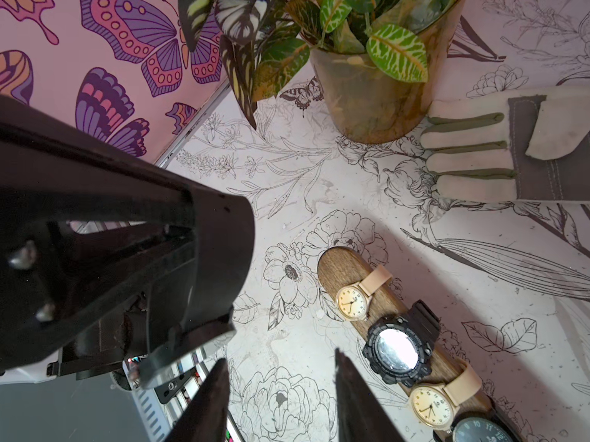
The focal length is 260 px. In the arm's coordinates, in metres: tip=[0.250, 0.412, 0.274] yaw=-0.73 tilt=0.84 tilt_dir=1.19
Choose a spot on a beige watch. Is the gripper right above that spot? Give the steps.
Beige watch: pixel (435, 400)
Where the gripper would land: (356, 333)
Gap right in the picture ≈ 0.068 m
Gap up in the picture ≈ -0.041 m
Picture right, in the arm's axes = (cos(yaw), sin(yaw)) = (cos(-0.73), sin(-0.73)) = (0.745, -0.667)
Picture up, in the arm's axes = (-sin(yaw), cos(yaw)) = (0.667, 0.745)
Move = gap right · picture right + gap up · picture up = 0.068 · (0.745, -0.667) + (-0.041) · (0.667, 0.745) = (0.023, -0.076) m
Goal = tip + move = (0.250, 0.412) + (0.023, -0.076) = (0.273, 0.336) m
Distance to move = √(0.023² + (-0.076)²) = 0.079 m
Lined up (within 0.02 m)? 0.079 ≥ 0.02, so no
